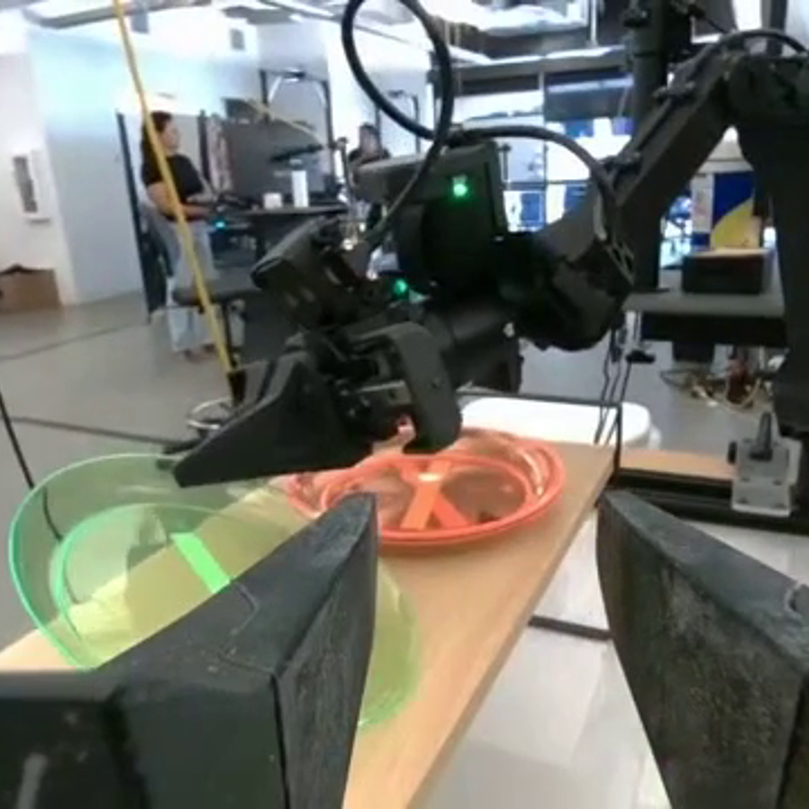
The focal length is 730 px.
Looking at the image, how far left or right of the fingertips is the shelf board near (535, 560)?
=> That's 45mm to the right.
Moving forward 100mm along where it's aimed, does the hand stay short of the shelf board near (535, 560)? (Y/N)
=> Y
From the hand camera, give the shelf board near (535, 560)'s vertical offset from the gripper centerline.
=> Just 138mm down.
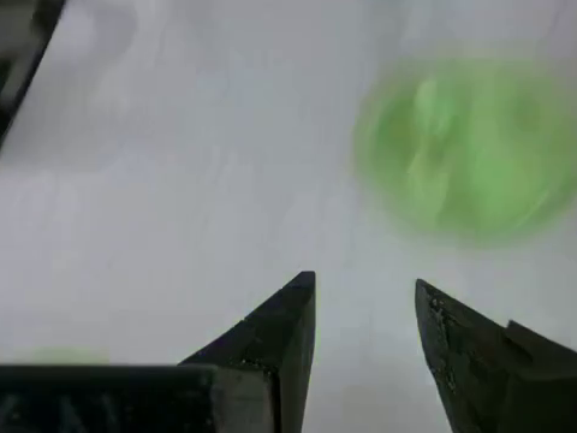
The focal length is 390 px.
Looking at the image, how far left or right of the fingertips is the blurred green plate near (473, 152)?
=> That's 95mm to the right.
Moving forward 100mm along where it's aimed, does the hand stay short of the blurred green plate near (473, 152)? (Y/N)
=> Y
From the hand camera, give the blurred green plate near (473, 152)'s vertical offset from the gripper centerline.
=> Just 3mm up.
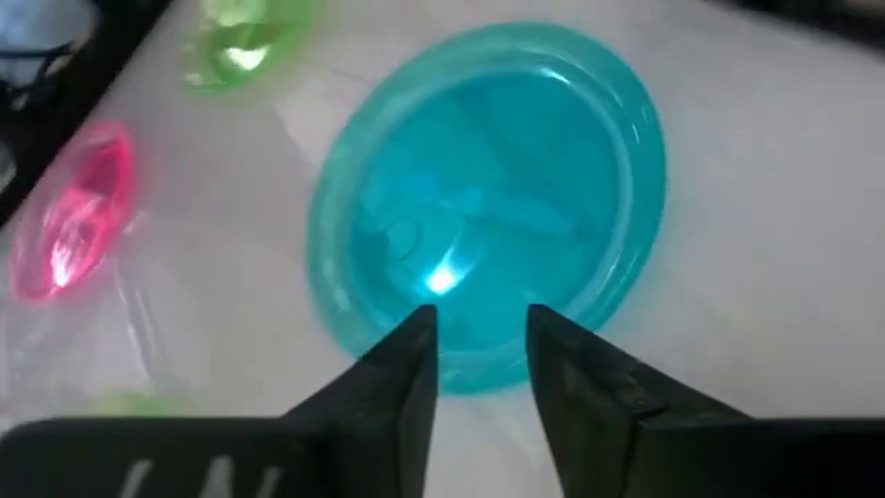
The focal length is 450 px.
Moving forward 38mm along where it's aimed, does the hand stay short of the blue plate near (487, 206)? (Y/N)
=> Y
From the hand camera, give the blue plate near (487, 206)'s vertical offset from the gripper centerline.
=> Just 9mm up.
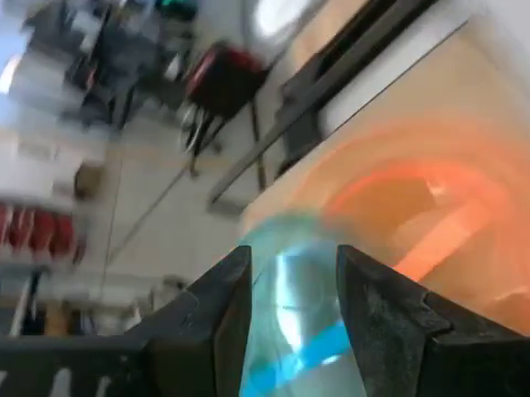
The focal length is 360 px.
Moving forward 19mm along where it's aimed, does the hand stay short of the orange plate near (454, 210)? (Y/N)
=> Y
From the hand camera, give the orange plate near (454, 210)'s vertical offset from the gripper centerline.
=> Just 4mm up.
